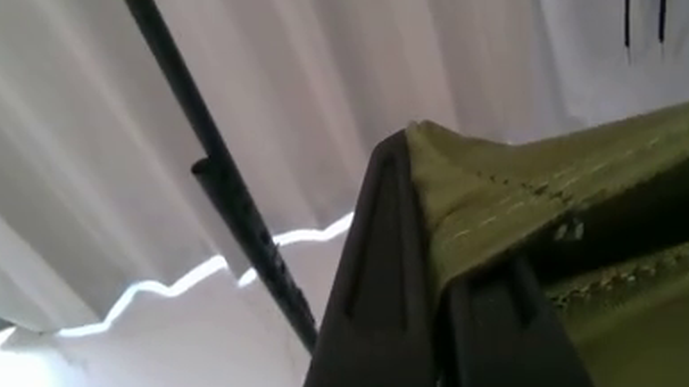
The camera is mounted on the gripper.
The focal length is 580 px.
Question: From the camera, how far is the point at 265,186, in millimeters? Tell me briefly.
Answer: The z-distance from the camera to the point at 265,186 is 1452 mm.

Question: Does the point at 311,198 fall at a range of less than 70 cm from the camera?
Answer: nope

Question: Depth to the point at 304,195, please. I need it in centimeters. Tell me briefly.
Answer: From where the picture was taken, the point at 304,195 is about 148.1 cm away.

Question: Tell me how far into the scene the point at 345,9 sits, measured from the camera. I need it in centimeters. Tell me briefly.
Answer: In this image, the depth of the point at 345,9 is roughly 120.3 cm.

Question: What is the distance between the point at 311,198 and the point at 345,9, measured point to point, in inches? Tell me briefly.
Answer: The 3D distance between the point at 311,198 and the point at 345,9 comes to 19.7 in.

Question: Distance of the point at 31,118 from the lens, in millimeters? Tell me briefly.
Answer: From the viewpoint of this photo, the point at 31,118 is 1226 mm away.

